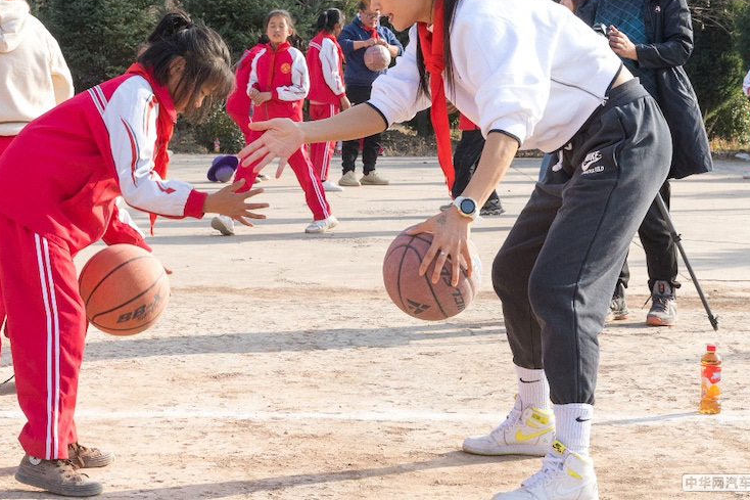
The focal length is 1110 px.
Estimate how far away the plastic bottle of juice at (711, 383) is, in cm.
491.4
